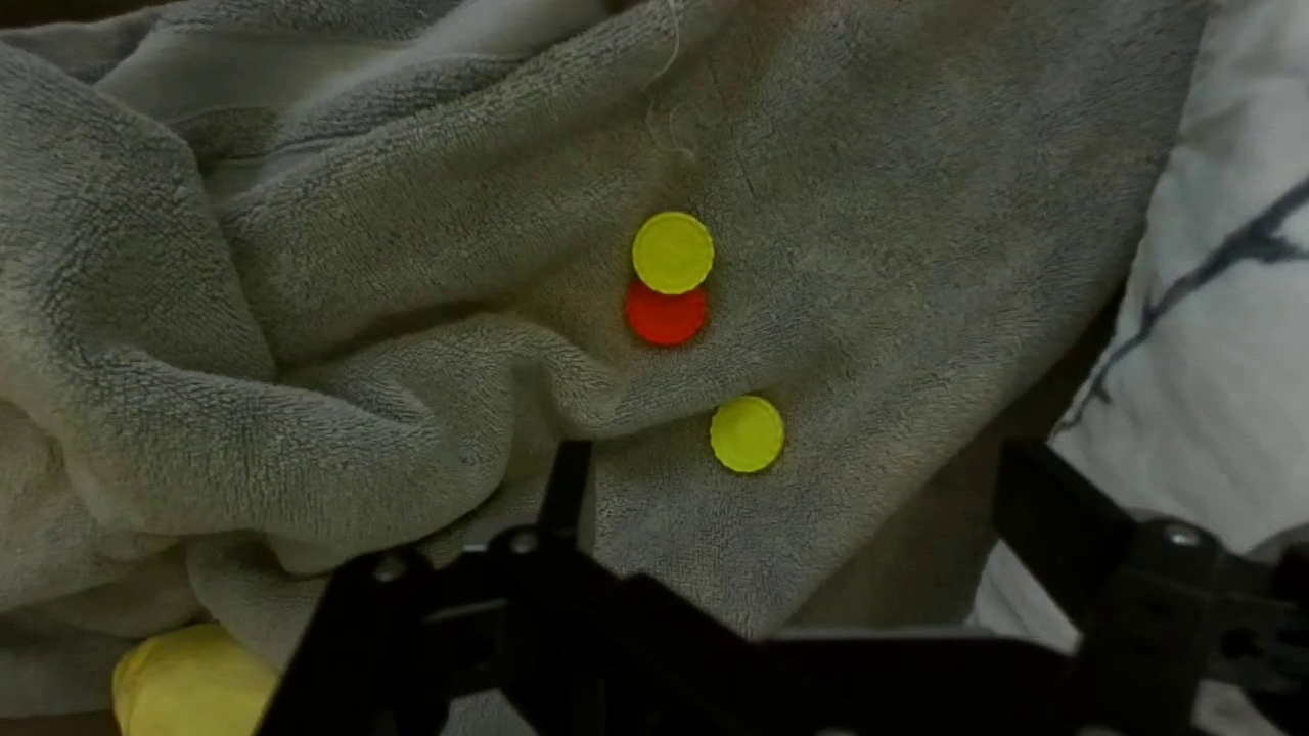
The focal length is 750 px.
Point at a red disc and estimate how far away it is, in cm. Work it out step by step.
Position in the image: (665, 318)
Edge pixels: (625, 312), (704, 319)
Apparent size = √((704 - 625)² + (319 - 312)²) = 79 px
Actual size ≈ 3.2 cm
Depth = focal length × actual size / apparent size = 750 × 3.2 / 79 = 30.4 cm
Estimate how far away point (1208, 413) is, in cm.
17.7
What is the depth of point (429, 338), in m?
0.280
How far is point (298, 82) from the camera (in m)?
0.272
